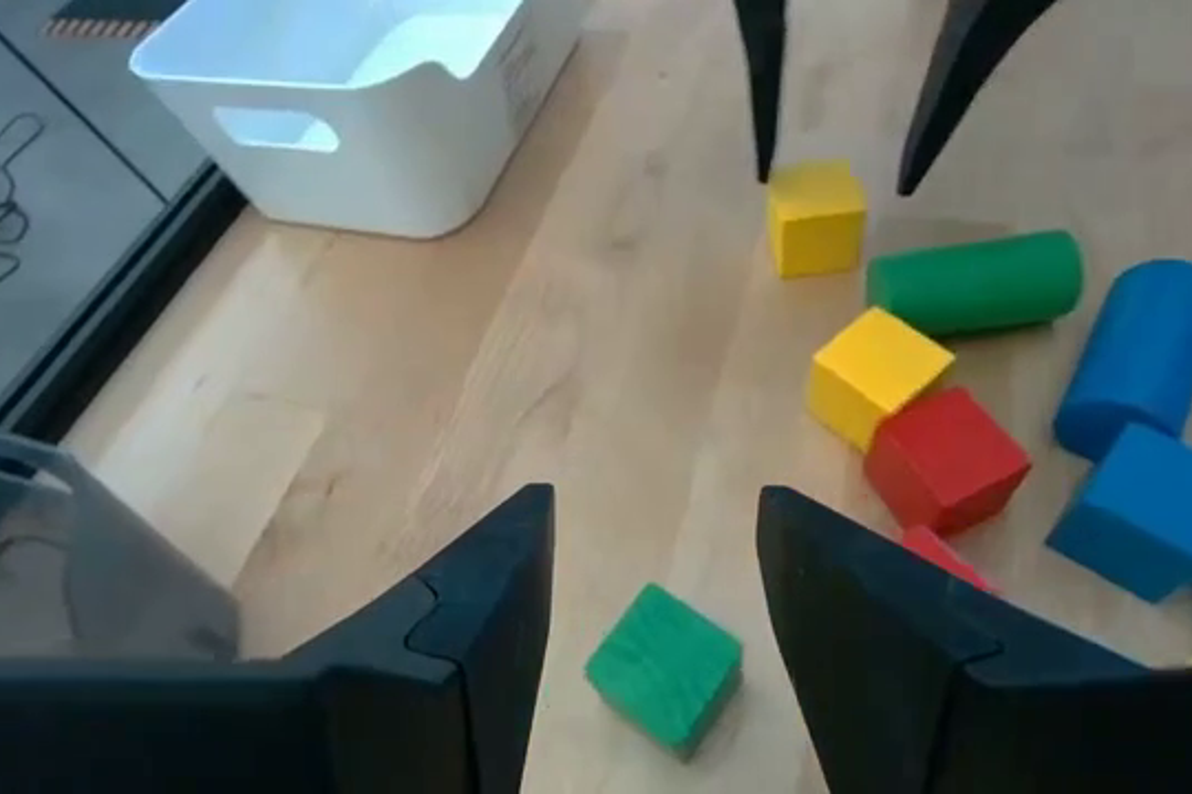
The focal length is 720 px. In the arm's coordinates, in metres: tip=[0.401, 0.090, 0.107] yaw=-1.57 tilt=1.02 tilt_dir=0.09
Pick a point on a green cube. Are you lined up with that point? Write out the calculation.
Green cube: at (663, 662)
Spot straight below the gripper: (682, 684)
Offset right in the image ≈ -0.004 m
Offset up in the image ≈ 0.005 m
Image right, in the arm's axes = (cos(yaw), sin(yaw)) = (cos(-1.57), sin(-1.57)) = (0.001, -1.000)
Image up, in the arm's axes = (-sin(yaw), cos(yaw)) = (1.000, 0.001)
Move = offset right × image right + offset up × image up = -0.004 × (0.001, -1.000) + 0.005 × (1.000, 0.001) = (0.005, 0.004) m
New position = tip + move = (0.401, 0.090) + (0.005, 0.004) = (0.406, 0.094) m
Length of the move = √(0.005² + 0.004²) = 0.006 m
Lined up (within 0.02 m)? 0.006 < 0.02, so yes
